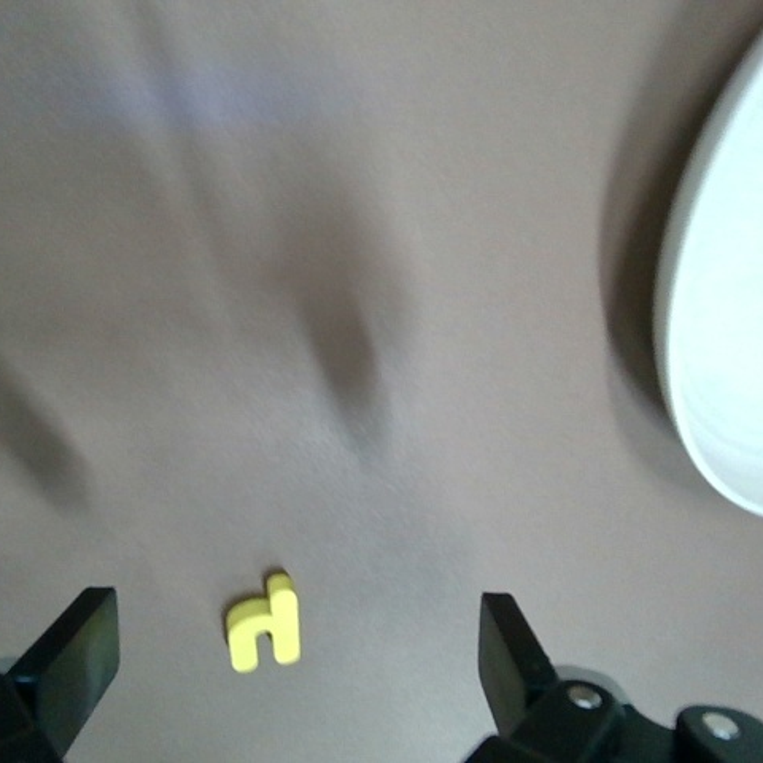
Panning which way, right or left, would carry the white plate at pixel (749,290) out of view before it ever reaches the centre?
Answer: left
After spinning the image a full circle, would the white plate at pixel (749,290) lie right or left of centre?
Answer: right
